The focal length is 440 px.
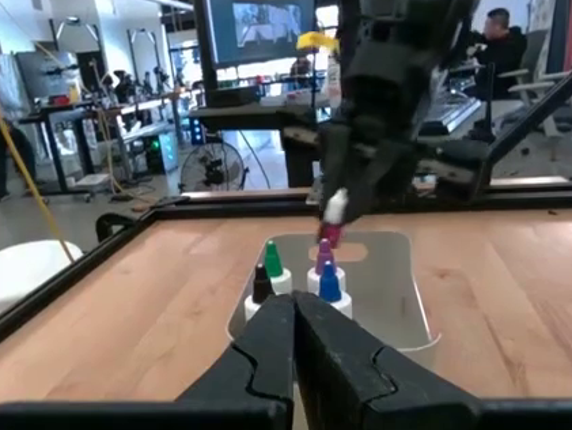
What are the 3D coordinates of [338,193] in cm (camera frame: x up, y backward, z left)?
(1.7, -36.0, -4.2)

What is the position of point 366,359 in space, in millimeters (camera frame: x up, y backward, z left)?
(-23, -71, -13)

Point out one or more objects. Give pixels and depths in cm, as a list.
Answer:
- tray (398, 283): 42.7 cm

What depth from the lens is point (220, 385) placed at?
6.1cm

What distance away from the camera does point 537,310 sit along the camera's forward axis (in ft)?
1.437

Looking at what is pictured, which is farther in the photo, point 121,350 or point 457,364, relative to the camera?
point 121,350

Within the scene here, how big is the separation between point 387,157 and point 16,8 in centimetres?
572.3

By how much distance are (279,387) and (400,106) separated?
0.329m

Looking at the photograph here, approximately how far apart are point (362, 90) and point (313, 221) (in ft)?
1.264

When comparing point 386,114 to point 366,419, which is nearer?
point 366,419

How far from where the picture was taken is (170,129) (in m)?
4.563

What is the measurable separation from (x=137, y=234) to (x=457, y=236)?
509mm

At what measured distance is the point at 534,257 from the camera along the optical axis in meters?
0.545

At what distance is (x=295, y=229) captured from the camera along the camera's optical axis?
0.706 meters

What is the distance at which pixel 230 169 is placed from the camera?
3448 millimetres

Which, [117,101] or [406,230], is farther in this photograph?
[117,101]

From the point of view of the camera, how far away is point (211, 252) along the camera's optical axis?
25.60 inches

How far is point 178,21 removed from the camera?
4.987 metres
